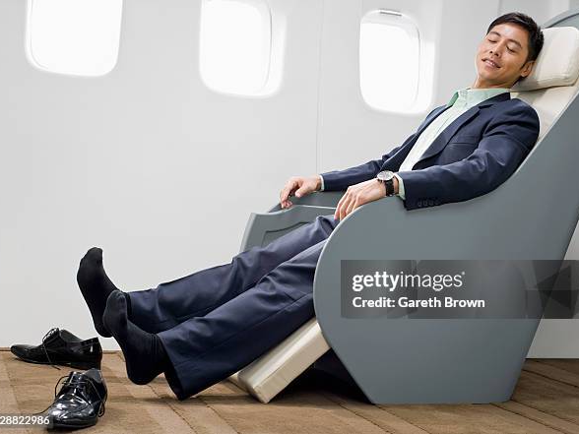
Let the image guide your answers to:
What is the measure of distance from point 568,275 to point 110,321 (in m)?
2.06

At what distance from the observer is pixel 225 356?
6.25 ft

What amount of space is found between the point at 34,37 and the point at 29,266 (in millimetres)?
853

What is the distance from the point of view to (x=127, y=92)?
2.88 m

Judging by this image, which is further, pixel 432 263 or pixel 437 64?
pixel 437 64

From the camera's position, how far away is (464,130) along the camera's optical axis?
7.34 ft

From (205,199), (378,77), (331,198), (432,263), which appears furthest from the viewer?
(378,77)

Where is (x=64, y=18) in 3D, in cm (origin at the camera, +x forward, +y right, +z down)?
(305, -84, -75)

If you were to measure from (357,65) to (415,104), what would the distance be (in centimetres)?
39

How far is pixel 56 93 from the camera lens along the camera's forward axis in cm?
279

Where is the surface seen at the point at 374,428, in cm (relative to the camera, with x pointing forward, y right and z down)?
(177, 19, 46)

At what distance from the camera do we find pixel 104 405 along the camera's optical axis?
183 cm

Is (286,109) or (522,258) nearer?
(522,258)

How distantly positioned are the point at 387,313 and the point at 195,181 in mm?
1241

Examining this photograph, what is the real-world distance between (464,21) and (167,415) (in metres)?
2.21

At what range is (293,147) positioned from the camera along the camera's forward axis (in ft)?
10.2

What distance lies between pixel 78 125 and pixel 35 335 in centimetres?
74

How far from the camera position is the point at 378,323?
194 centimetres

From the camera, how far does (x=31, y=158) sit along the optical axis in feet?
9.08

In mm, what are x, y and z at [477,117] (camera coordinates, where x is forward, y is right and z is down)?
(2252, 519, -275)

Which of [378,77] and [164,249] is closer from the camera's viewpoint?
[164,249]

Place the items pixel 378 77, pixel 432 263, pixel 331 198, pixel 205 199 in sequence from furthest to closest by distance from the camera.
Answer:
pixel 378 77 → pixel 205 199 → pixel 331 198 → pixel 432 263

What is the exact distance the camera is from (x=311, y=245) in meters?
2.19
